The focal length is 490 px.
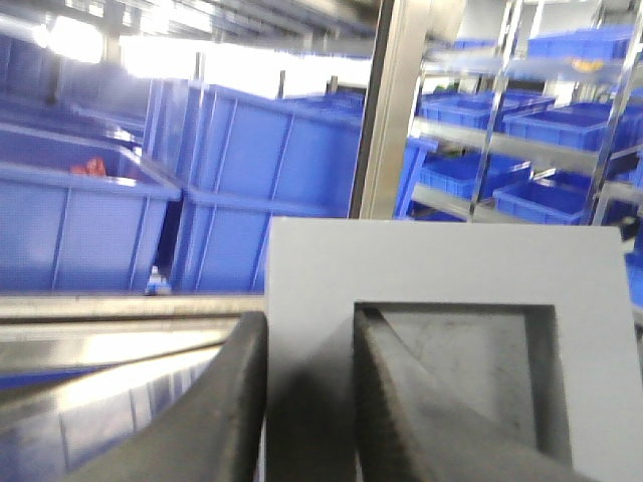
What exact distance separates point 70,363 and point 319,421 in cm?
61.7

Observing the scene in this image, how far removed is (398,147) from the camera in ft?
2.59

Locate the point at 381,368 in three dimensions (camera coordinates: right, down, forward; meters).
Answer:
(0.013, 0.028, 0.093)

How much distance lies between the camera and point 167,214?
0.82 m

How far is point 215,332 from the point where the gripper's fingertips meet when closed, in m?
0.65

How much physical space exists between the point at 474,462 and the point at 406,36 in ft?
2.50

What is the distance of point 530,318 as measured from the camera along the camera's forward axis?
116 mm

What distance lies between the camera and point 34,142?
918 mm

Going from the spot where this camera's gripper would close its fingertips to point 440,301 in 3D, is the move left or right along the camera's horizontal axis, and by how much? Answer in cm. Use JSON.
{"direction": "right", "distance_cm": 2.9}

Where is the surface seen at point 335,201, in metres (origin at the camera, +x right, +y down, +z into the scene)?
(0.043, -0.034, 0.884)

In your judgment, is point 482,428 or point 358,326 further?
point 358,326

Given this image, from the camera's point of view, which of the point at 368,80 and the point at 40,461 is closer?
the point at 40,461

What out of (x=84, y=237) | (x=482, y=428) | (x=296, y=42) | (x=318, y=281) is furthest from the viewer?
(x=296, y=42)

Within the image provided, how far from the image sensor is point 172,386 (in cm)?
62.4

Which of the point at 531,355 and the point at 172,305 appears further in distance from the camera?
the point at 172,305

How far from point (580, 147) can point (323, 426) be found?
108.15 inches

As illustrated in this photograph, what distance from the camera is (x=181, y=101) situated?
2.749 ft

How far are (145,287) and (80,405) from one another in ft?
0.69

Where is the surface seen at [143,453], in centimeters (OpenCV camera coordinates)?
(-2.1, 2.9, 6.3)

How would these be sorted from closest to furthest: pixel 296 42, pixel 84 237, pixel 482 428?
1. pixel 482 428
2. pixel 84 237
3. pixel 296 42

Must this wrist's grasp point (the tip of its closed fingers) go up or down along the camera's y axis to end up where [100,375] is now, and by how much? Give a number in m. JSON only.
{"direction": "down", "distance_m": 0.165}

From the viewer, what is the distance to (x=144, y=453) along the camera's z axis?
0.06 metres

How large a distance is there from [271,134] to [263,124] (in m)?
0.02

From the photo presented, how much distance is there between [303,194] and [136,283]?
0.997ft

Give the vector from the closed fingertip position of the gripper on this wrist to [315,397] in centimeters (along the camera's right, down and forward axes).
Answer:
(0.1, 0.8, -1.3)

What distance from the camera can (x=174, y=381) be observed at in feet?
2.09

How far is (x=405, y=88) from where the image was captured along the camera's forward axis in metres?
0.77
